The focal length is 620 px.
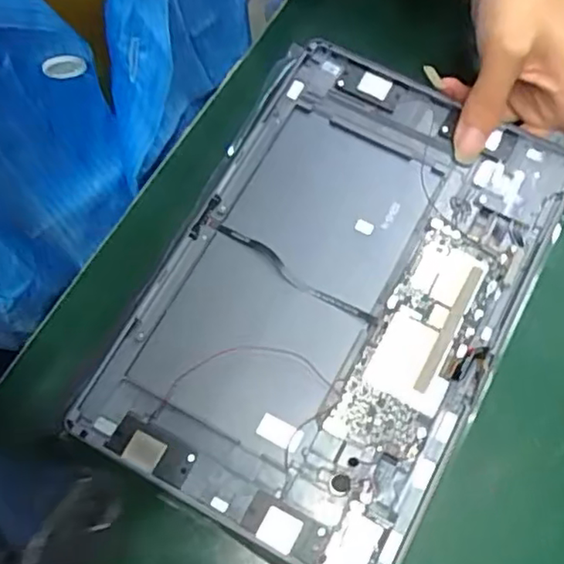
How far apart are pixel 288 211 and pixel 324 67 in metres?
0.091

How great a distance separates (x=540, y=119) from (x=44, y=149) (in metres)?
0.268

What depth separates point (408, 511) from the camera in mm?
276

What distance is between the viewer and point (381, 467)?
282 mm

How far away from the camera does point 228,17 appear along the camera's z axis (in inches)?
15.05

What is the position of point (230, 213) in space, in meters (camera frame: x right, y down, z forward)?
(-0.027, -0.036, 0.330)

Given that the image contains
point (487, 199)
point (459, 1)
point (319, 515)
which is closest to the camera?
point (319, 515)

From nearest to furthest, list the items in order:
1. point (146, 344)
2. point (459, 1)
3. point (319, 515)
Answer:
point (319, 515) < point (146, 344) < point (459, 1)

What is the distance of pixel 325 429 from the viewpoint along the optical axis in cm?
28.9

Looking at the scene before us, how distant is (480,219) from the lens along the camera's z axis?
328mm

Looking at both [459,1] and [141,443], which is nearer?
[141,443]

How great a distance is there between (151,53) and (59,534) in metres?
0.206

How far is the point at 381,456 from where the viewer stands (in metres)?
0.284

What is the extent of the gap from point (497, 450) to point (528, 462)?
17mm

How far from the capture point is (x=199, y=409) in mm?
292

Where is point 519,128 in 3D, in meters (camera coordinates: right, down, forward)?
(0.131, -0.084, 0.347)

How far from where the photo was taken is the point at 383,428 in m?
0.289

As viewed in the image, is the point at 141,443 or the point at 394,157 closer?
the point at 141,443

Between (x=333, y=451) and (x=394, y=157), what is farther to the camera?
(x=394, y=157)

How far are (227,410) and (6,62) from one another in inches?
7.21

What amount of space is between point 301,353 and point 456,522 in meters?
0.114

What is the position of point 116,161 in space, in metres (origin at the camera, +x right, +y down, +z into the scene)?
(-0.098, -0.071, 0.372)

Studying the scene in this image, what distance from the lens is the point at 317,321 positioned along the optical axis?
310 mm
